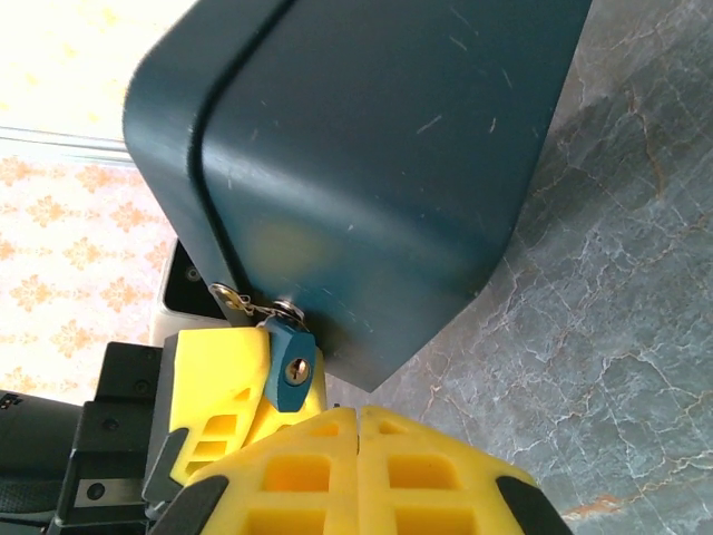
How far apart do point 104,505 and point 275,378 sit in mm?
100

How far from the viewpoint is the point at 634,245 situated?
5.91 inches

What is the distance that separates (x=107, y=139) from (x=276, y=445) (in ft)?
2.807

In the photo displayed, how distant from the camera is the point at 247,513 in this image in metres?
0.058

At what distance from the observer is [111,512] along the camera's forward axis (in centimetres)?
16.1

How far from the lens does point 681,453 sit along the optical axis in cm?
13.3

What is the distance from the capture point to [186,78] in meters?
0.067

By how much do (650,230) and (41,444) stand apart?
10.74 inches

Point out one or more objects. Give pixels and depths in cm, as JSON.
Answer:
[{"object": "padlock", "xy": [292, 359], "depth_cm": 12.1}]

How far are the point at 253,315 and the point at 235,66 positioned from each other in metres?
0.075

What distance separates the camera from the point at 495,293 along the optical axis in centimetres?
22.3

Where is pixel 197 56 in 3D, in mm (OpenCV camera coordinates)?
(-26, -33, 69)

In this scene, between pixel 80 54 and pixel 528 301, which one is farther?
pixel 80 54

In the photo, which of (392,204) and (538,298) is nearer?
(392,204)

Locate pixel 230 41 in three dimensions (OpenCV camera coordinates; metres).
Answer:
(-0.021, -0.036, 0.069)

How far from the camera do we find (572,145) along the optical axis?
0.585 ft

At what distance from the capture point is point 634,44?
6.03 inches

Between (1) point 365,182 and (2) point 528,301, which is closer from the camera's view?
(1) point 365,182
